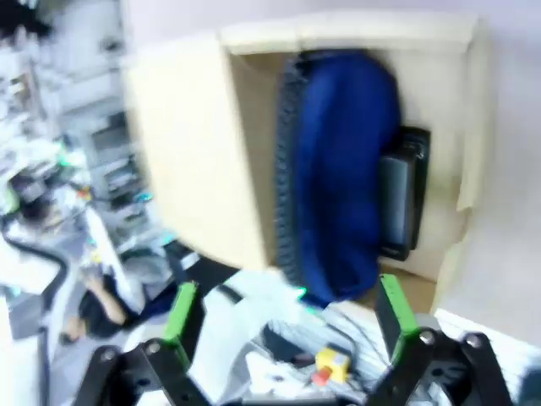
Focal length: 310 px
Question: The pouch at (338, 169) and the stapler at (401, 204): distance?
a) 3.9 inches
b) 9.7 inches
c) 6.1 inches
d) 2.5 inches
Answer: d)

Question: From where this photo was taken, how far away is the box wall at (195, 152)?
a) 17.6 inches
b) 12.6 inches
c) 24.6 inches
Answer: b)

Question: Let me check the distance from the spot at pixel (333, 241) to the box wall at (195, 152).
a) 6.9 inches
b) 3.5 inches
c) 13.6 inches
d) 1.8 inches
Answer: a)

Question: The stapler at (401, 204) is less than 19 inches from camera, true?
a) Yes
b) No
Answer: a)

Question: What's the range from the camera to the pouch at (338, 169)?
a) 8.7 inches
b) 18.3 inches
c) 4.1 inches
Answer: a)

